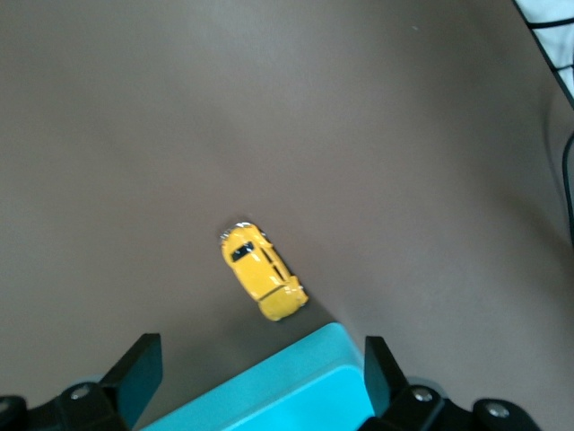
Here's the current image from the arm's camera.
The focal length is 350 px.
(1) What distance is the yellow beetle car from the camera at?
Solution: 33.9 centimeters
